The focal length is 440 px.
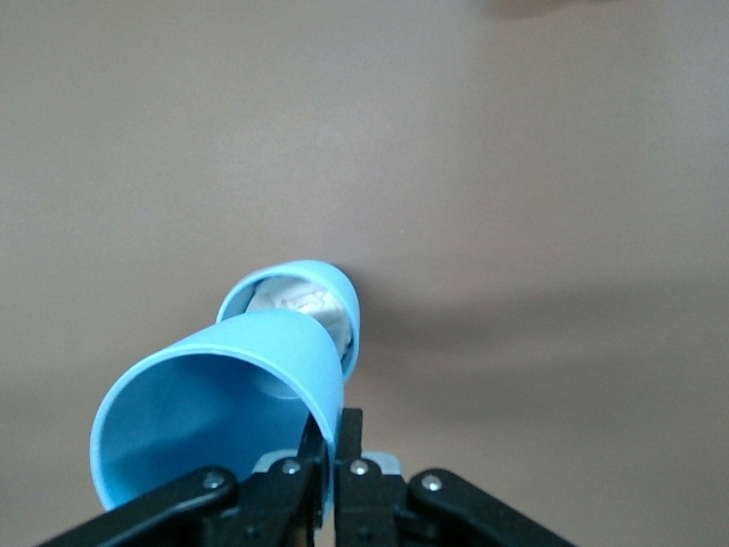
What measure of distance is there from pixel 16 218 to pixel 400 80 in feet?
1.075

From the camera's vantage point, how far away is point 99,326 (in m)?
0.362

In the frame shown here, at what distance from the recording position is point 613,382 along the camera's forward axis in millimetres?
335

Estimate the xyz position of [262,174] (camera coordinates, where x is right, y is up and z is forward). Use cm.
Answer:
(-8.1, 7.7, 33.8)

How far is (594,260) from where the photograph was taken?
327 millimetres

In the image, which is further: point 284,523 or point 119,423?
point 119,423

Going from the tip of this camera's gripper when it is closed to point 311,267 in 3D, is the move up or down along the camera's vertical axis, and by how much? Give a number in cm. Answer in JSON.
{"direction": "up", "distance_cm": 6.5}

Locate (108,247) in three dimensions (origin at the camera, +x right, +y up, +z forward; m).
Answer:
(-0.209, 0.022, 0.354)

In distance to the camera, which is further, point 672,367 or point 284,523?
point 672,367

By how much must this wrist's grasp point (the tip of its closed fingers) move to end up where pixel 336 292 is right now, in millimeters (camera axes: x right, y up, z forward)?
(-8, 49, 112)

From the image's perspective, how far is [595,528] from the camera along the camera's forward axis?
0.348 m

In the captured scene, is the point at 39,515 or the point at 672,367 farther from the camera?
the point at 39,515

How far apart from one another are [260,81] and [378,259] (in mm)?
161

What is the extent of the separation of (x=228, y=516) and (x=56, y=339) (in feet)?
1.134

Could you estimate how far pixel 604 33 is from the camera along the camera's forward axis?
12.20 inches

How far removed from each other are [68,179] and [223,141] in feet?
0.433

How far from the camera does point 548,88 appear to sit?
12.46 inches

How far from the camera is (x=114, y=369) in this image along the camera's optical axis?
0.365 metres

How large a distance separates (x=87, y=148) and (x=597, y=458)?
0.471 metres

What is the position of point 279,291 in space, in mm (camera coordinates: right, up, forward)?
(-57, -10, 286)

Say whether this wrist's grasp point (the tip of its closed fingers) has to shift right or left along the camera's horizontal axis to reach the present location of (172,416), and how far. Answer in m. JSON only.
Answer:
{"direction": "left", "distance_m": 0.065}

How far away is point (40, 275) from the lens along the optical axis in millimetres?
361

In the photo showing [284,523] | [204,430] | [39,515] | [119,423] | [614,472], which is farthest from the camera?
[39,515]

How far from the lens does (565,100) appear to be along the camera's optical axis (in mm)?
316

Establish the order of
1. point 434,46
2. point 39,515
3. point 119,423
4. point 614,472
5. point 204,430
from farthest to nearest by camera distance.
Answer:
point 39,515 → point 614,472 → point 434,46 → point 204,430 → point 119,423

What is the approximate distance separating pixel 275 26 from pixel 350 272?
19.2cm

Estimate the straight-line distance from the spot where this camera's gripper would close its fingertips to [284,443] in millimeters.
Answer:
47
